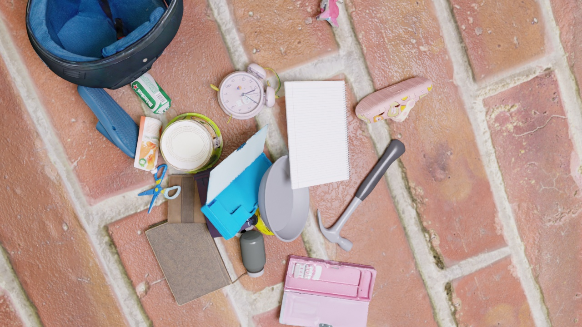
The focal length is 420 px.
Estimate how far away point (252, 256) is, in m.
1.00
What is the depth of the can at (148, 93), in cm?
97.7
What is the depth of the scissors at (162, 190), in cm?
100.5
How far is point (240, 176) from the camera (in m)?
0.90
